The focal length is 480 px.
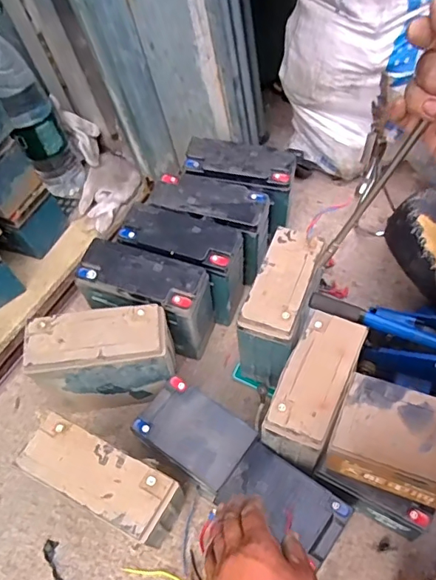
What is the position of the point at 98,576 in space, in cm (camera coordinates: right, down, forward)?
(-16.3, 39.0, 61.9)

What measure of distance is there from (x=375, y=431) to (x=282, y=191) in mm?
430

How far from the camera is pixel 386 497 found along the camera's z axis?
1.787 feet

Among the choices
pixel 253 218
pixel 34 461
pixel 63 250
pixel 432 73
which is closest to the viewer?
pixel 432 73

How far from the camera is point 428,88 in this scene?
363mm

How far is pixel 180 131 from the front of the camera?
947 mm

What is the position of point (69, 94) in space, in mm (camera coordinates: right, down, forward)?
(-298, -391, 1046)

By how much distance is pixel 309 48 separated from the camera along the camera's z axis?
2.788 feet

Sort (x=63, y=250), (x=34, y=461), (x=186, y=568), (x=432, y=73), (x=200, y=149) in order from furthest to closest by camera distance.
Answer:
(x=63, y=250)
(x=200, y=149)
(x=186, y=568)
(x=34, y=461)
(x=432, y=73)

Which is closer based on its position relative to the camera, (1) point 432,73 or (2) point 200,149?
(1) point 432,73

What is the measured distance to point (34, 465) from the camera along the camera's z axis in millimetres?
536

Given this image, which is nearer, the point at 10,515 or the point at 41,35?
the point at 10,515

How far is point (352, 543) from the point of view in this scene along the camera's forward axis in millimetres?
603

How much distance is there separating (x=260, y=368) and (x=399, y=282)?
1.047 ft

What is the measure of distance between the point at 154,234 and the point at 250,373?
0.26 m

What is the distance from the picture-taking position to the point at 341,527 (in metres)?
0.53

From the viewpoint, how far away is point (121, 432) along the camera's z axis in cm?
72.2

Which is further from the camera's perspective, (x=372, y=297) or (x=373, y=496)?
(x=372, y=297)

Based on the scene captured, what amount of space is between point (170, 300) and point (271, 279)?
0.14 meters

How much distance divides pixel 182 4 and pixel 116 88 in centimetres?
16.0

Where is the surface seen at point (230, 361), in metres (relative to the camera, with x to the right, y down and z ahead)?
(0.022, 0.120, 0.784)

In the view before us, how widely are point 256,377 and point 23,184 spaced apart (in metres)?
0.53

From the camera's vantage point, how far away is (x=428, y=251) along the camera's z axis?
699 millimetres
